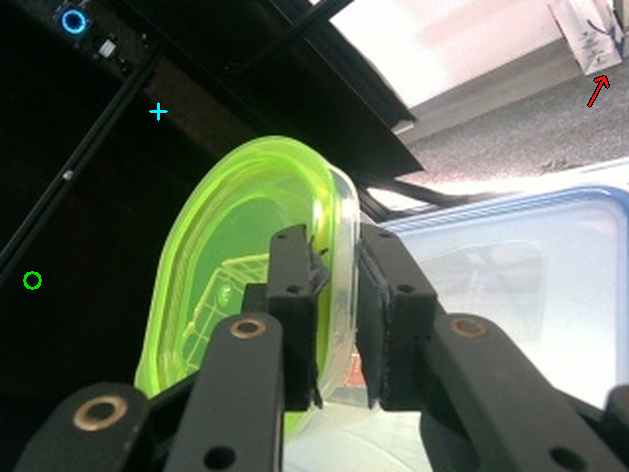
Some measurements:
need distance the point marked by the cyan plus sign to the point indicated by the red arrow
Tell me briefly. Just about 1362 mm.
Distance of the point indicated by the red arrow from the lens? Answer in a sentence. The point indicated by the red arrow sits about 1335 mm away.
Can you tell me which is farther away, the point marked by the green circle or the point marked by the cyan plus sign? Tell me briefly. The point marked by the cyan plus sign.
